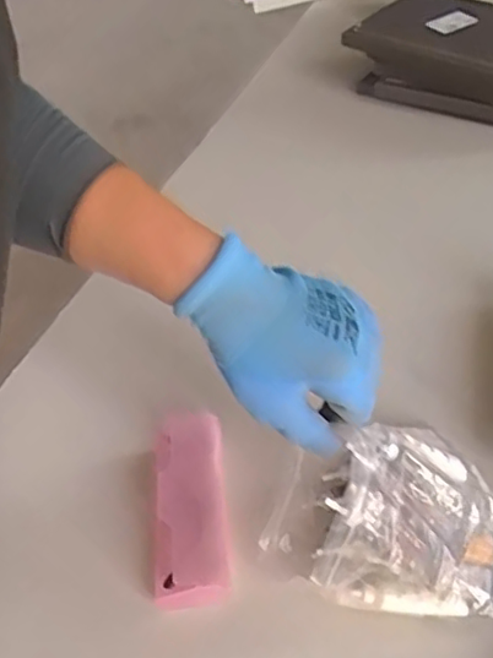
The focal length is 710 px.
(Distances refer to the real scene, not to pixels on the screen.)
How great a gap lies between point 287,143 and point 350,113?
0.13 m

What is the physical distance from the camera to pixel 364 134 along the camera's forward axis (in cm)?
109.7

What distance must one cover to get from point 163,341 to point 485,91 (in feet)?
1.80

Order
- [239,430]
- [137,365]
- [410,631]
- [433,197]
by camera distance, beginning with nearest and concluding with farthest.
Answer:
[410,631] → [239,430] → [137,365] → [433,197]

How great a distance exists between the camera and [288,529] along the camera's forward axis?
51.9 cm

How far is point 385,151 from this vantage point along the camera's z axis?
3.527 feet

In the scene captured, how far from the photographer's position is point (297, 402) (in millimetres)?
427

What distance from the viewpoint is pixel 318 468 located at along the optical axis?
527mm

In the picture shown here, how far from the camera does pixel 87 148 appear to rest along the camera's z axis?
0.44m

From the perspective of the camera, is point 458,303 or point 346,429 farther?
point 458,303

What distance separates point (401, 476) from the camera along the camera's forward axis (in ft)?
1.52

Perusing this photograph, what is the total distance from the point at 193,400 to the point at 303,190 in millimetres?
636

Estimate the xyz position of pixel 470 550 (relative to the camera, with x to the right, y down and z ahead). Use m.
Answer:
(0.155, 0.153, 0.482)

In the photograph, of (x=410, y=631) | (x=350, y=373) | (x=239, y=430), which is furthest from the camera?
(x=239, y=430)

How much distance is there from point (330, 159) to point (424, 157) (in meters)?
0.17

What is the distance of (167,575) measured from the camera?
50.5 centimetres

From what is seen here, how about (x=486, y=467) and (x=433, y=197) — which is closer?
(x=486, y=467)

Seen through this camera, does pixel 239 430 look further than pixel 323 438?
Yes

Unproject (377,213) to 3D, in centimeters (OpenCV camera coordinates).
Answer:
(20.3, -17.8, 110.7)

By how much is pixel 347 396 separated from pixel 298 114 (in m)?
0.84

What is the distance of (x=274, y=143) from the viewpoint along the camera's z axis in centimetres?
120.6

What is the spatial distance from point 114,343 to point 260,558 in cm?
28.2

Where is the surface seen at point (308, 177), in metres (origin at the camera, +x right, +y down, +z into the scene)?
(0.102, -0.249, 1.180)
